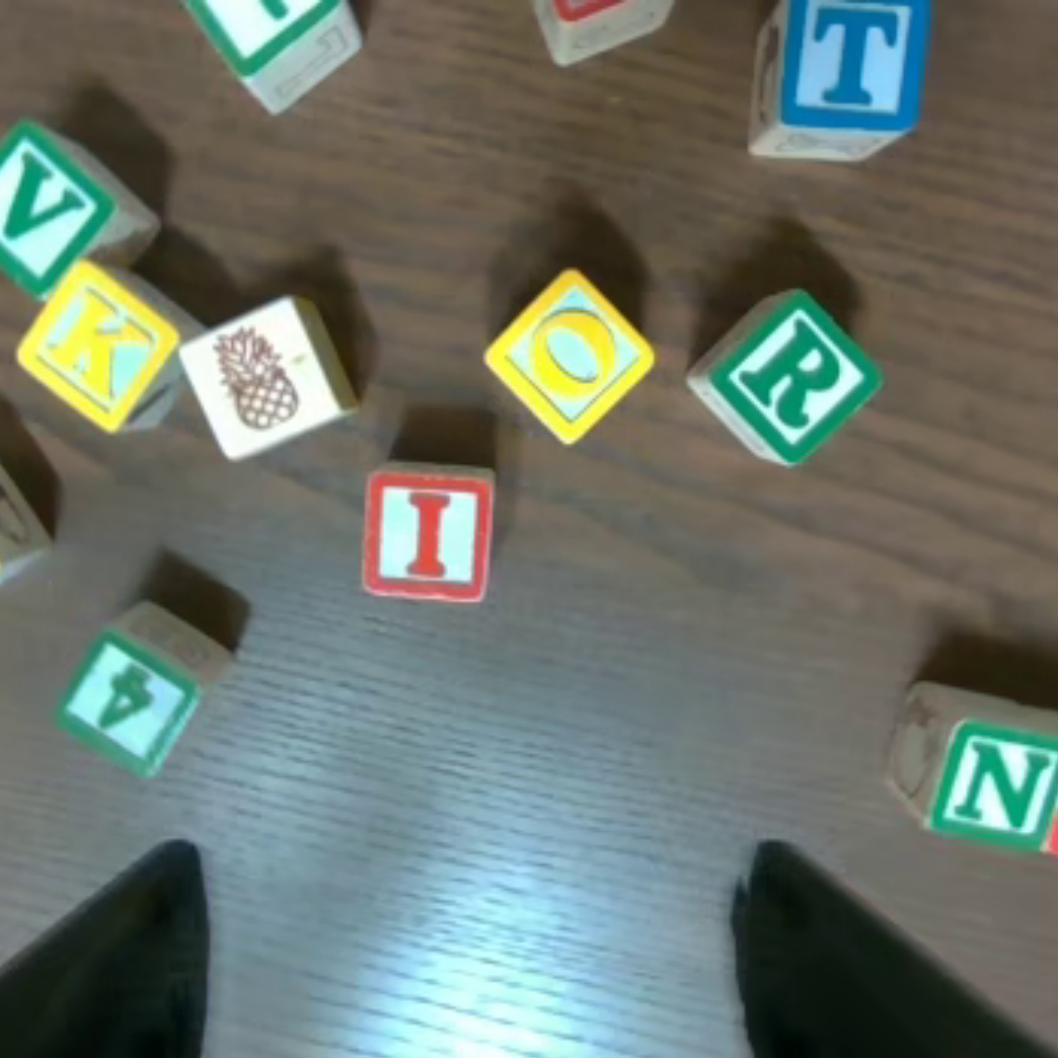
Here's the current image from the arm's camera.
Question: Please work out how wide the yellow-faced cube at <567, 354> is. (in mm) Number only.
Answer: 29

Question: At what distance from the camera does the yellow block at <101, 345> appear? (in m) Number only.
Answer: 0.233

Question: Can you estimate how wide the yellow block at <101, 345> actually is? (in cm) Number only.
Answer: 3.0

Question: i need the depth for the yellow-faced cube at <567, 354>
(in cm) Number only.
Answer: 22.8

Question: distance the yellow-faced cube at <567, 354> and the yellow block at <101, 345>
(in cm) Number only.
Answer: 11.0

